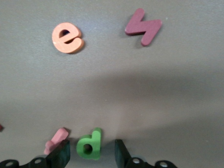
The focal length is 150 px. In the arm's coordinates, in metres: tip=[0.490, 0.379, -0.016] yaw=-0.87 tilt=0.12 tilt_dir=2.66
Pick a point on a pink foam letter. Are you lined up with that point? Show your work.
Pink foam letter: pixel (55, 139)
Going straight down, the gripper lands at: (93, 146)
Gap right in the image ≈ -0.036 m
Gap up in the image ≈ 0.015 m
Image right, in the arm's axes = (cos(yaw), sin(yaw)) = (cos(-0.87), sin(-0.87)) = (0.645, -0.764)
Image up, in the arm's axes = (-sin(yaw), cos(yaw)) = (0.764, 0.645)
Move = gap right * image right + gap up * image up = -0.036 * (0.645, -0.764) + 0.015 * (0.764, 0.645) = (-0.012, 0.037) m
Target = tip + move = (0.490, 0.379) + (-0.012, 0.037) = (0.478, 0.416) m
Distance to move = sqrt((-0.012)^2 + 0.037^2) = 0.039 m
Lined up (within 0.02 m)? 0.039 >= 0.02, so no
